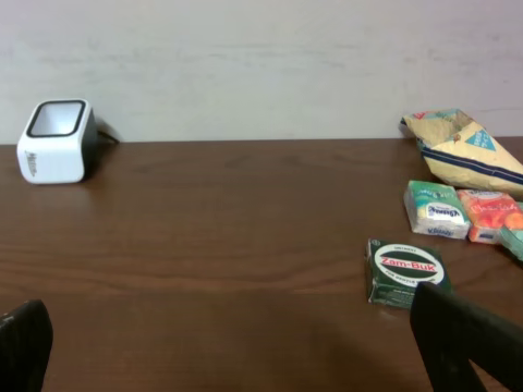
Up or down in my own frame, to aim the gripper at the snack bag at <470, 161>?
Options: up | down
down
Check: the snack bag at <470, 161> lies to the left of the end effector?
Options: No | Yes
No
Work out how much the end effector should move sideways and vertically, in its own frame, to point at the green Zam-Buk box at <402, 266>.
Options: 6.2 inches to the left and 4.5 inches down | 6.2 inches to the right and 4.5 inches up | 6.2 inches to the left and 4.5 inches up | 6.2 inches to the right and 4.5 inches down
6.2 inches to the right and 4.5 inches down
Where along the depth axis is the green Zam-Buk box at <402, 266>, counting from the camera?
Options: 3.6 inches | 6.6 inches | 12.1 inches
12.1 inches
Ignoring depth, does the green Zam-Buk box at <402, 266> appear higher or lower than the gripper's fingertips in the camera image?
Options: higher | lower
higher
